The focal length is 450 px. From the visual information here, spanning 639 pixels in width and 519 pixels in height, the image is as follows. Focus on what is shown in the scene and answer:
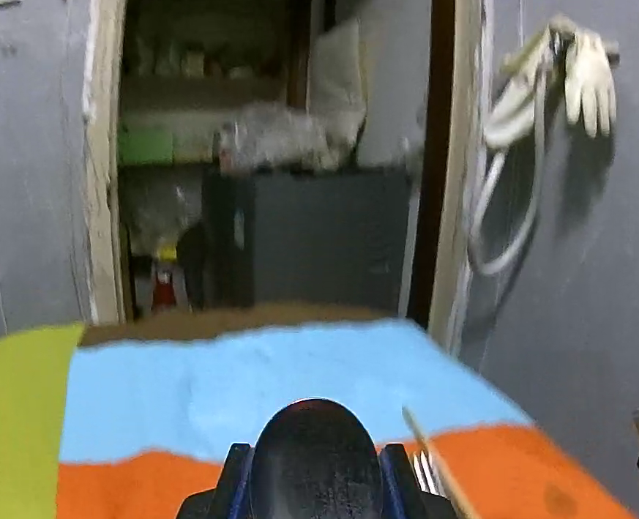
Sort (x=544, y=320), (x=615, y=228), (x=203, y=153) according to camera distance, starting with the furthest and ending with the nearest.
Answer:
(x=203, y=153) > (x=544, y=320) > (x=615, y=228)

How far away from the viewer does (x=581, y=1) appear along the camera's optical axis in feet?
2.290

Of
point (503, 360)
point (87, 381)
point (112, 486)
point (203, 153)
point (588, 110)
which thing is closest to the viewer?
point (112, 486)

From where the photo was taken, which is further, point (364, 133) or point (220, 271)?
point (364, 133)

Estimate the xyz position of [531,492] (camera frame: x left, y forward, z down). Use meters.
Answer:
(-0.140, 0.239, 0.144)

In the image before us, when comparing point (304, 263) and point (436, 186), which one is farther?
point (304, 263)

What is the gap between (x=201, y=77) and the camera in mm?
1844

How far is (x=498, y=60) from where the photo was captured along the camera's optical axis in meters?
0.868

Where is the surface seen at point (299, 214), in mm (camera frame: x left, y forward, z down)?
(51, 1168, -117)

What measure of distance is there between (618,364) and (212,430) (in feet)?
2.476

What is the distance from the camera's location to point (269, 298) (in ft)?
3.904

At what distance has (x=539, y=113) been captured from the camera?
749 millimetres

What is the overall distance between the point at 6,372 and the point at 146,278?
1557 mm

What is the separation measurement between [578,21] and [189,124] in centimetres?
159.1

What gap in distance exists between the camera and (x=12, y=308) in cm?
60.3

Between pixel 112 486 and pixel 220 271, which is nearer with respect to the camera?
pixel 112 486

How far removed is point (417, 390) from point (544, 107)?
723 millimetres

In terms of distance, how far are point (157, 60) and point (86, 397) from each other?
1.830m

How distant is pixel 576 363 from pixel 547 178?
382 millimetres

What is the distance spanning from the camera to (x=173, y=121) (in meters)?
1.843

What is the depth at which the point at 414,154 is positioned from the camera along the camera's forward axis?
1.251 m

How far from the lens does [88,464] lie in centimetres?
22.3

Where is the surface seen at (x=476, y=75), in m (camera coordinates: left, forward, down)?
(-0.329, 0.863, -0.405)
